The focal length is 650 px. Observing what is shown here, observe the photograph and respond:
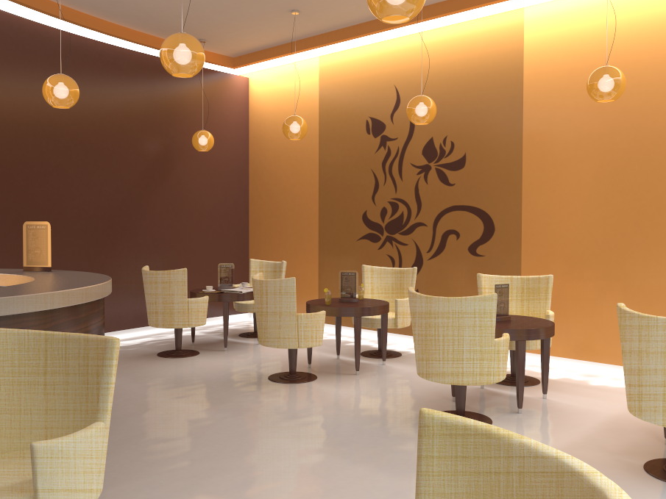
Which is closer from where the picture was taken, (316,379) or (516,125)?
(316,379)

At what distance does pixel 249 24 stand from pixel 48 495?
6.80 m

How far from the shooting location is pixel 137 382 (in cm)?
618

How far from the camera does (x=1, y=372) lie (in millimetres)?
2975

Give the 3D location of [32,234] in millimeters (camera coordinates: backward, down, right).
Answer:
(-5417, -128, -2494)

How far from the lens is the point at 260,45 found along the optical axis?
9.11 meters

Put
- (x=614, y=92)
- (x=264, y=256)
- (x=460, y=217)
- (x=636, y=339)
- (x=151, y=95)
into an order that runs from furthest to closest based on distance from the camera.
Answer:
1. (x=264, y=256)
2. (x=151, y=95)
3. (x=460, y=217)
4. (x=614, y=92)
5. (x=636, y=339)

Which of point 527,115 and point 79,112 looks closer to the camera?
point 527,115

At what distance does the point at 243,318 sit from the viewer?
10384 millimetres

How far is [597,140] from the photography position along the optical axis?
659cm

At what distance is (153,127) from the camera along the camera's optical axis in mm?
8917

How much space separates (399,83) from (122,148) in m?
3.68

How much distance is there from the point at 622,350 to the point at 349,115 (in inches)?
221

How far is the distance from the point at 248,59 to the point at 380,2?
6.80 m

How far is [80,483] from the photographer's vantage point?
8.47ft

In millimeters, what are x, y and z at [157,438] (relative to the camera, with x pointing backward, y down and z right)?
(-4564, 1318, -1226)

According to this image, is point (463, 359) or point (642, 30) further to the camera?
point (642, 30)

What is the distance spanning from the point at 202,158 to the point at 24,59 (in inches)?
113

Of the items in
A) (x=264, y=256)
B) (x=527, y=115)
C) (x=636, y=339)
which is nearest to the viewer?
(x=636, y=339)

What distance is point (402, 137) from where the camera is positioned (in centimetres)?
823

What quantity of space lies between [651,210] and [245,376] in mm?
4250

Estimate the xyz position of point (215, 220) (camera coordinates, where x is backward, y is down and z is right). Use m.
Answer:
(-9.80, -0.43, -1.76)

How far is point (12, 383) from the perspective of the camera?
2.99m
